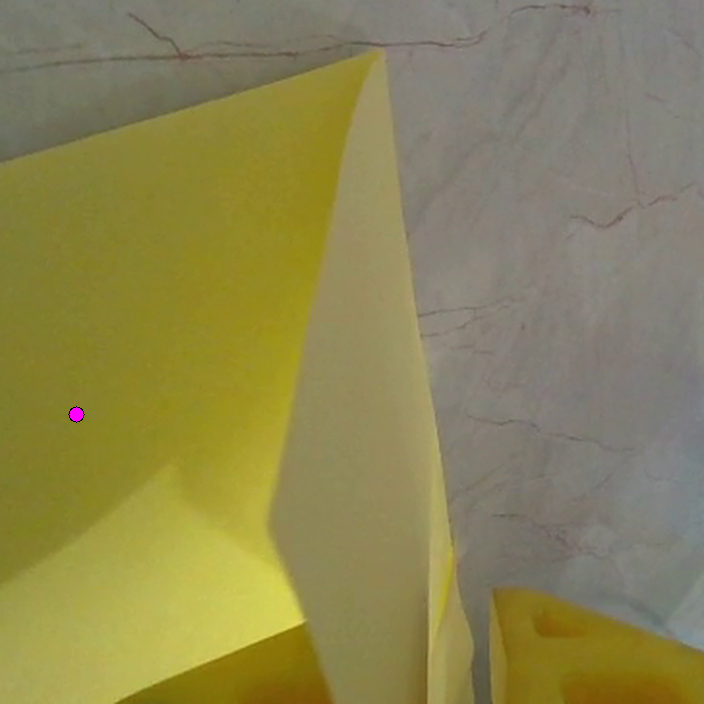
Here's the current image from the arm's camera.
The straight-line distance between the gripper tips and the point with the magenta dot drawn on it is 5.5 cm.
